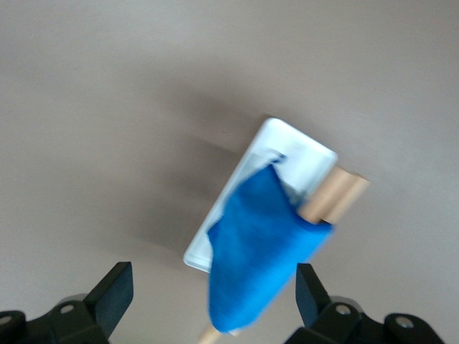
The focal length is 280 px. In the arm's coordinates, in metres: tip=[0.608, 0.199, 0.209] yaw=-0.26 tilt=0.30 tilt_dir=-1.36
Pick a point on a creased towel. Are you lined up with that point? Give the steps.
Creased towel: at (258, 251)
Where the gripper would land: (201, 167)
Offset right in the picture: about 0.050 m
Offset up in the picture: about -0.050 m
Picture right, in the arm's axes = (cos(yaw), sin(yaw)) = (cos(-0.26), sin(-0.26)) = (0.966, -0.257)
Picture up, in the arm's axes = (-sin(yaw), cos(yaw)) = (0.257, 0.966)
Move = offset right * picture right + offset up * picture up = 0.050 * (0.966, -0.257) + (-0.050) * (0.257, 0.966) = (0.035, -0.061) m
Target = tip + move = (0.608, 0.199) + (0.035, -0.061) = (0.643, 0.138) m
Length of the move = sqrt(0.035^2 + (-0.061)^2) = 0.070 m
Lined up (within 0.02 m)? 0.070 >= 0.02, so no
